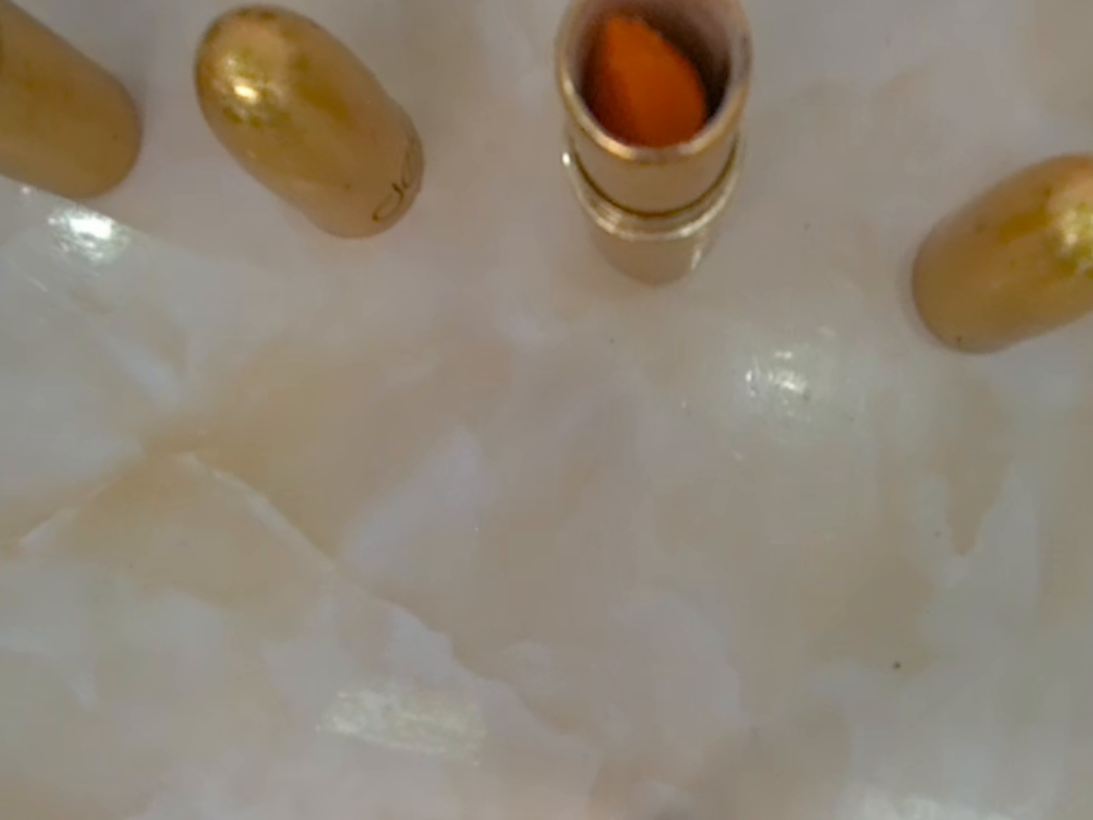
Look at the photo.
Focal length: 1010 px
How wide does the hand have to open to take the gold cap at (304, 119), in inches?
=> Somewhere near 0.7 in.
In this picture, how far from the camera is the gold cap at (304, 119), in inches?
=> Approximately 4.3 in.
